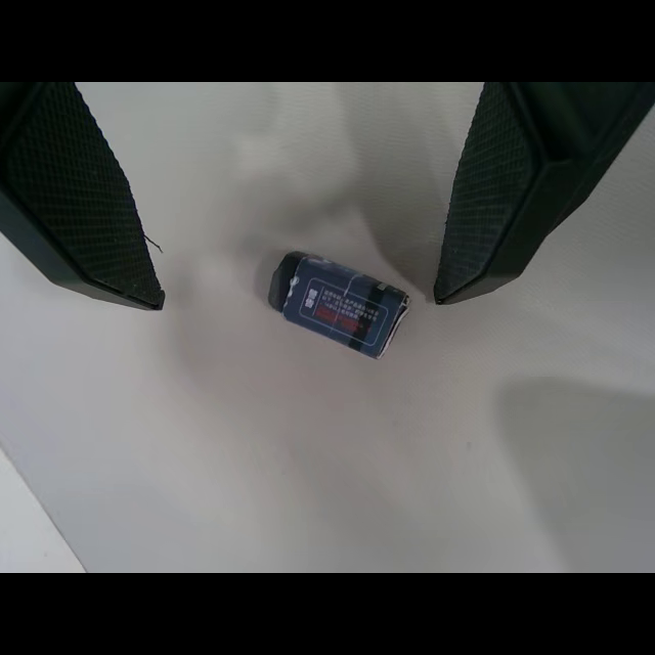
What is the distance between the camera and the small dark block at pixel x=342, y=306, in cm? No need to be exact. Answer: about 10 centimeters
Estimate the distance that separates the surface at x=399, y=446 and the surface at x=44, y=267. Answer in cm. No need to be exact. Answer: about 10 centimeters
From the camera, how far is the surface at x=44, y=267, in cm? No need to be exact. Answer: about 7 centimeters
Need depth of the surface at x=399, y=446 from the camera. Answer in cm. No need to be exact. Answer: about 12 centimeters
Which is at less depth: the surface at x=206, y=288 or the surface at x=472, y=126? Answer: the surface at x=472, y=126
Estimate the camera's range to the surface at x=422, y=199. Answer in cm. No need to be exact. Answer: about 10 centimeters
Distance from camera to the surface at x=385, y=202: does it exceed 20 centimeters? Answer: no
